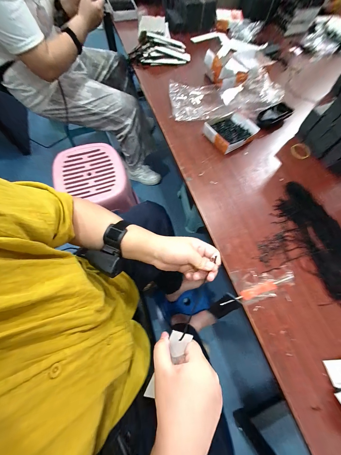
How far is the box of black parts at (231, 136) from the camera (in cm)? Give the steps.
Edges: (210, 142), (251, 120)
Physical span ≈ 12.4 cm
Span in pixels = √((251 - 210)² + (142 - 120)²) = 47 px
Focal length ≈ 170 px
Distance = focal length · physical span / span in pixels = 170 · 12.4 / 47 = 44.9 cm
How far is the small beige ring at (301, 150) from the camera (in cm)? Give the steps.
Edges: (290, 151), (310, 151)
Physical span ≈ 5.3 cm
Span in pixels = 310 - 290 = 20 px
Distance = focal length · physical span / span in pixels = 170 · 5.3 / 20 = 45.0 cm
